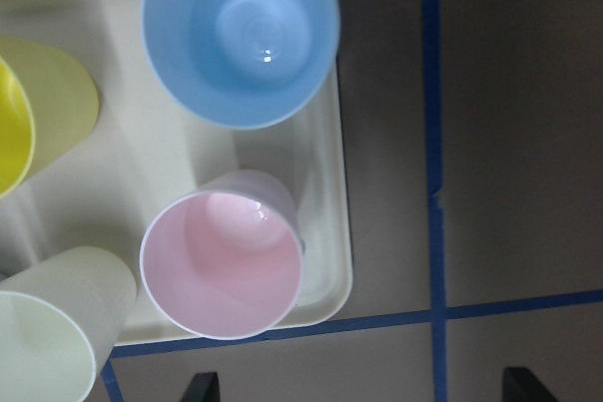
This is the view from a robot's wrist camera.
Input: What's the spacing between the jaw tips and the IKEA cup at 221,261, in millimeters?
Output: 144 millimeters
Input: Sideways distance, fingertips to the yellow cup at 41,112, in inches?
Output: left: 5.2 inches
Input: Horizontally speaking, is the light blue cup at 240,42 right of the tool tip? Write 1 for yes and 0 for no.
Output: 0
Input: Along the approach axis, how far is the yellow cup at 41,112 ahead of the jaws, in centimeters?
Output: 4.8 centimeters
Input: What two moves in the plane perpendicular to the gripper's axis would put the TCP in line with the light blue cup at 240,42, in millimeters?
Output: left: 57 millimeters, up: 138 millimeters
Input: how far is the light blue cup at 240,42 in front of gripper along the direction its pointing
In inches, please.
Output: 4.1 inches
